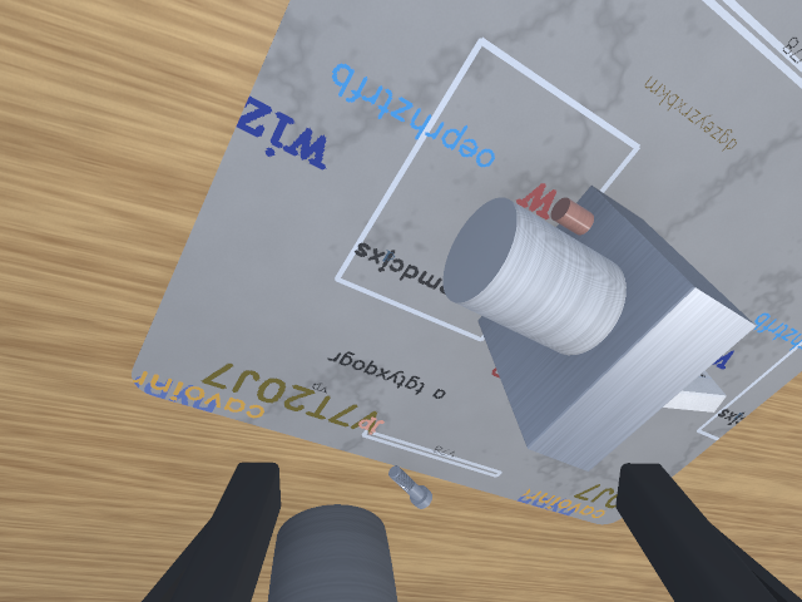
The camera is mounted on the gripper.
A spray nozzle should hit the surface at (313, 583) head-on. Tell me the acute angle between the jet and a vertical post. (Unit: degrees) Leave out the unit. 89
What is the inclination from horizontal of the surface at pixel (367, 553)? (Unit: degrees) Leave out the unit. 87
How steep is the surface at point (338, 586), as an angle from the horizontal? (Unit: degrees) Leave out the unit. 89
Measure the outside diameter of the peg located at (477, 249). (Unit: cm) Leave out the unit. 4
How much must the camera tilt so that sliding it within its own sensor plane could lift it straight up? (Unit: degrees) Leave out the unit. 54
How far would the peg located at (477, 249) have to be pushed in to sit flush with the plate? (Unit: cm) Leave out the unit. 5
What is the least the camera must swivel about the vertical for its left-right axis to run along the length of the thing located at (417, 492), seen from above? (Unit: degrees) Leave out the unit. 59
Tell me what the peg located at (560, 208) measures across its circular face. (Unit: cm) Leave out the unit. 1
